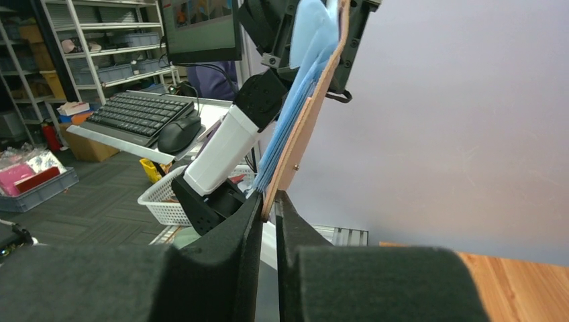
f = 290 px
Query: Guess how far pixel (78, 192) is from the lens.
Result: 2.95 metres
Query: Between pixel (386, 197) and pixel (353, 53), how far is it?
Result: 0.56 metres
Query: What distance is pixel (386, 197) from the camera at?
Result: 0.73 metres
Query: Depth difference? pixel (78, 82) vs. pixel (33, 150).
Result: 0.67 metres
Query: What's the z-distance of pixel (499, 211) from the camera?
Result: 0.66 metres
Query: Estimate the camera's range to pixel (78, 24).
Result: 3.47 metres
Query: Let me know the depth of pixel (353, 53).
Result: 0.25 metres
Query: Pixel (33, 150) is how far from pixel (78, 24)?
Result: 1.61 metres
